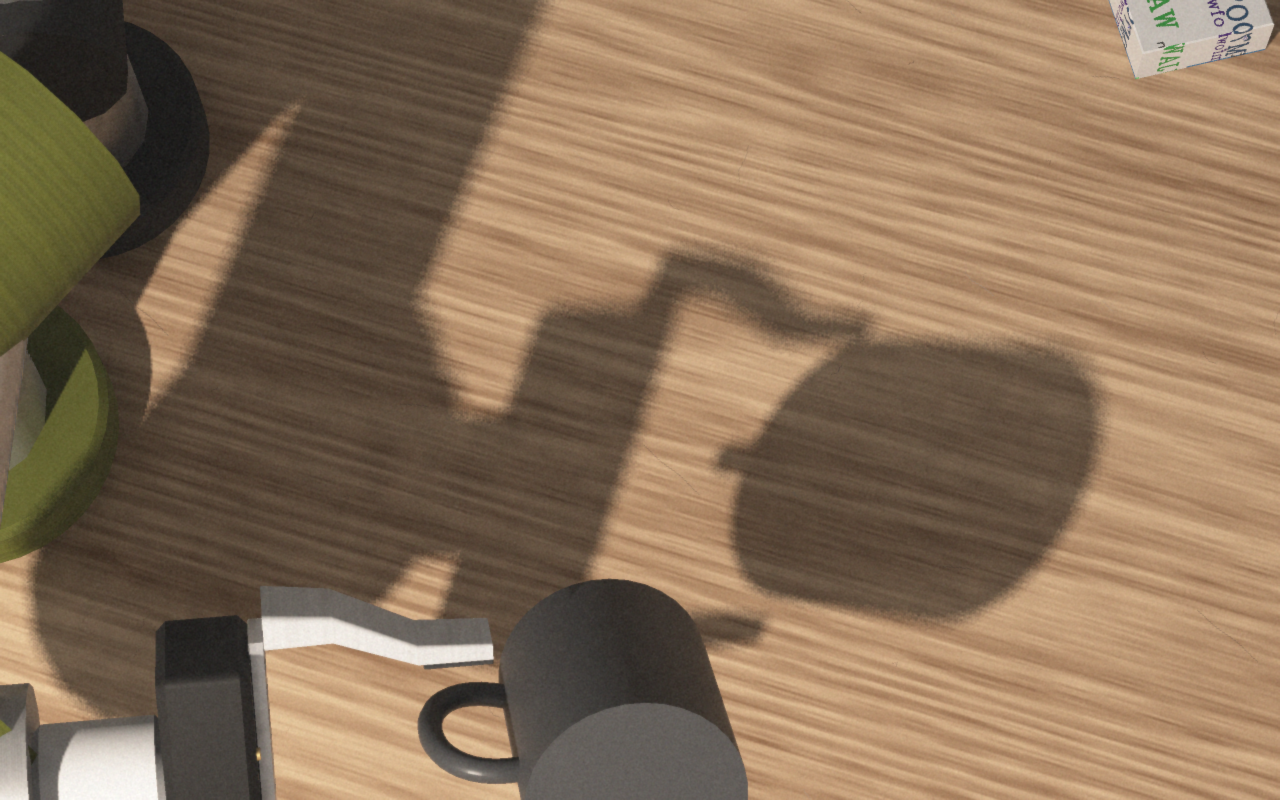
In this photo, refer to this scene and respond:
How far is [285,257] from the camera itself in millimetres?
1473

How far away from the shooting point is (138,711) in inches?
54.65

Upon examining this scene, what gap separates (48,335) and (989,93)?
0.48m

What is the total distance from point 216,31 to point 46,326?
0.637ft

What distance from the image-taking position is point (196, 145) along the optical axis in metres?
1.46

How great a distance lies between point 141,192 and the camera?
144.8 centimetres

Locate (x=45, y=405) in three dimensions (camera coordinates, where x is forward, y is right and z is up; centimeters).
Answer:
(140.8, -28.3, -0.3)

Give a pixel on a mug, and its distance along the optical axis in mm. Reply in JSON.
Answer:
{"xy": [600, 703], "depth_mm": 1124}

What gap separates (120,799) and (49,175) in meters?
0.25

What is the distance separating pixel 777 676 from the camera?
1388 mm

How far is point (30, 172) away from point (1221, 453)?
62.7 centimetres

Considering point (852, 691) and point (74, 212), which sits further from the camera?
point (852, 691)

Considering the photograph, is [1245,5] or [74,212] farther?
[1245,5]

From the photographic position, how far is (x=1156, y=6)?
1.48 metres

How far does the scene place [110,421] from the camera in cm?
141.7

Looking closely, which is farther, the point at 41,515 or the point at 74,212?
the point at 41,515

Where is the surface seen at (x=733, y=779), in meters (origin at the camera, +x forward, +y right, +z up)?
(1.141, 0.036, -0.146)

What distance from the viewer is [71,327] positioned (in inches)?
56.02
